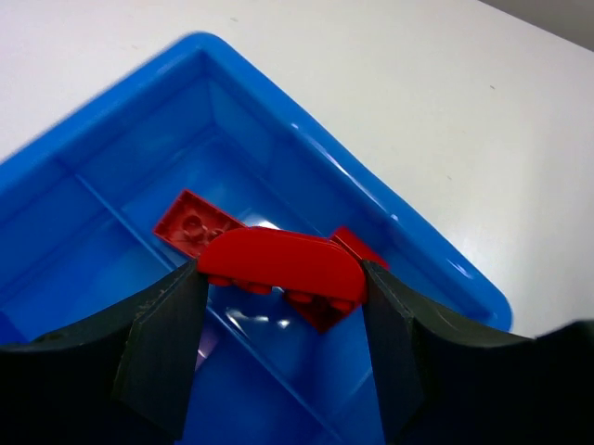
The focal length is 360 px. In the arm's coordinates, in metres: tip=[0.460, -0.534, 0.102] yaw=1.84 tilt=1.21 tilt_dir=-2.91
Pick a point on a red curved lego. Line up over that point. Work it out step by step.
Red curved lego: at (278, 259)
Spot straight below the gripper: (283, 268)
Error right in the image ≈ -0.004 m
Error up in the image ≈ -0.002 m
Image right, in the arm's axes = (cos(yaw), sin(yaw)) = (cos(1.84), sin(1.84)) = (-0.266, 0.964)
Image up, in the arm's axes = (-sin(yaw), cos(yaw)) = (-0.964, -0.266)
Move = error right · image right + error up · image up = -0.004 · (-0.266, 0.964) + (-0.002) · (-0.964, -0.266) = (0.003, -0.003) m
Target = tip + move = (0.460, -0.534) + (0.003, -0.003) = (0.463, -0.537) m
Distance to move = √(0.003² + (-0.003)²) = 0.004 m
Lined up to begin with (within 0.02 m)? 0.004 < 0.02, so yes
